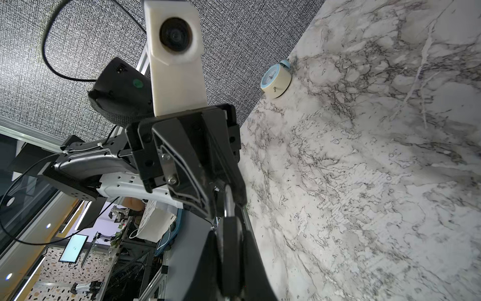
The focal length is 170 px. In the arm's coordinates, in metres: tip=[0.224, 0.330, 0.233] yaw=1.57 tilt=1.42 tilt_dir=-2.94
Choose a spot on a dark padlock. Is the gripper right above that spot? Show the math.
Dark padlock: pixel (230, 244)
Going straight down, the gripper lands at: (392, 289)
Gap right in the picture ≈ 0.016 m, ignoring height (the point only appears left of the landing spot because of the viewpoint)
Gap up in the picture ≈ -0.010 m, ignoring height (the point only appears above the landing spot because of the viewpoint)
Picture right, in the arm's axes = (cos(yaw), sin(yaw)) = (cos(1.57), sin(1.57)) = (0.001, 1.000)
Picture up, in the arm's axes = (-sin(yaw), cos(yaw)) = (-1.000, 0.001)
Move = gap right * picture right + gap up * picture up = 0.016 * (0.001, 1.000) + (-0.010) * (-1.000, 0.001) = (0.010, 0.016) m
New position = tip + move = (0.224, 0.330) + (0.010, 0.016) = (0.234, 0.346) m
Distance to move = sqrt(0.010^2 + 0.016^2) = 0.019 m
Lined up (within 0.02 m)? 0.019 < 0.02, so yes
